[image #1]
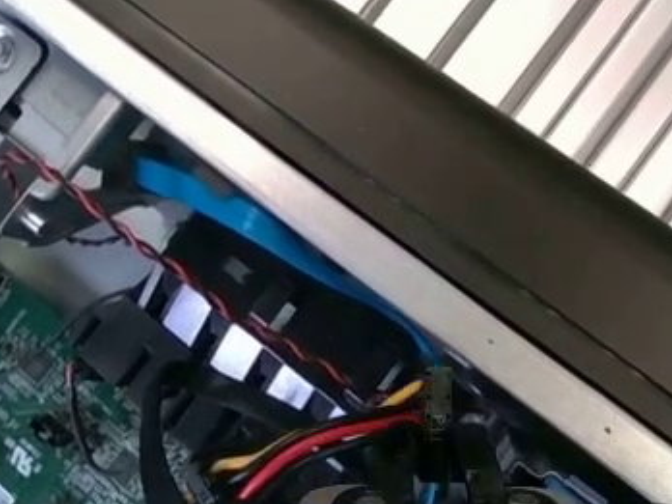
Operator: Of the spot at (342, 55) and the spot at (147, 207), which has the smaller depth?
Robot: spot at (342, 55)
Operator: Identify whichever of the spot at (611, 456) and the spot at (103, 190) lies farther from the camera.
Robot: spot at (103, 190)
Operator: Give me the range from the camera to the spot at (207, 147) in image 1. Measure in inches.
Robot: 6.8
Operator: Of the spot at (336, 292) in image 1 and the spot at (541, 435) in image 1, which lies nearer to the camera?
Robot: spot at (541, 435) in image 1
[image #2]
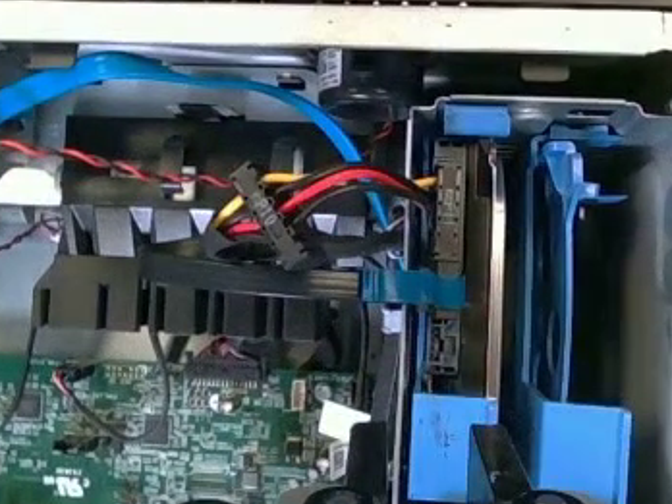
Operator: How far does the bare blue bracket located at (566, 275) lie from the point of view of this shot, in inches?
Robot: 8.3
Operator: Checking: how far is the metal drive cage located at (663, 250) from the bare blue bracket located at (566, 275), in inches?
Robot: 1.1
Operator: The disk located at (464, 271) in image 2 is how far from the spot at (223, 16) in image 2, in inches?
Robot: 3.5
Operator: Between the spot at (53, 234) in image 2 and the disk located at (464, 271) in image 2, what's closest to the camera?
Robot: disk located at (464, 271) in image 2
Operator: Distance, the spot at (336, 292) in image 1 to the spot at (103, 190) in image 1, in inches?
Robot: 2.8
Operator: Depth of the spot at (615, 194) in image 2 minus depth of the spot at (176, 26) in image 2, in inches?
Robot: 1.5
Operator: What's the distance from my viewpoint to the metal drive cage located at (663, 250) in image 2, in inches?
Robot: 8.3
